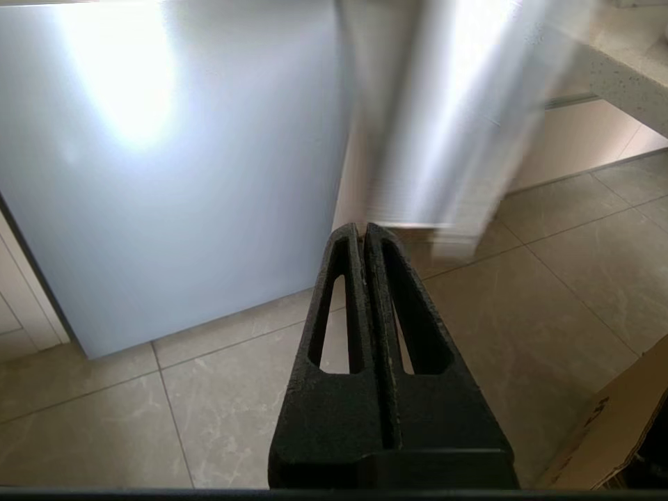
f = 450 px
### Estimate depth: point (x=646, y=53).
Approximately 20.3in.

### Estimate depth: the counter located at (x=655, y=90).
Approximately 18.5in.

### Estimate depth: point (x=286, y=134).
Approximately 33.5in.

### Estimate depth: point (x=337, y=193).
Approximately 40.8in.

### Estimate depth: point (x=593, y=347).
Approximately 50.8in.

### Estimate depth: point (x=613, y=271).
Approximately 59.1in.

